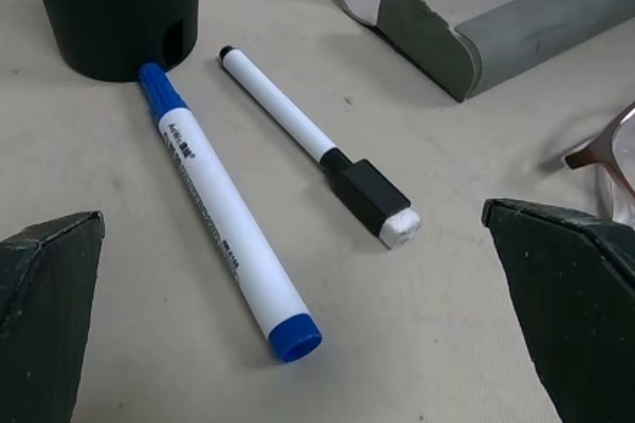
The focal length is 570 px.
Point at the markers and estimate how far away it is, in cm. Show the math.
Pixel: (229, 232)
Endpoints: (205, 220), (243, 200)
Apparent size = sqrt((243 - 205)^2 + (220 - 200)^2) = 43 px
Physical size ≈ 1.2 cm
Distance = focal length * physical size / apparent size = 570 * 1.2 / 43 = 15.9 cm
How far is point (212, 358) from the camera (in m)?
0.145
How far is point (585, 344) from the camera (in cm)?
7.6
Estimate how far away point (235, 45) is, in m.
0.229
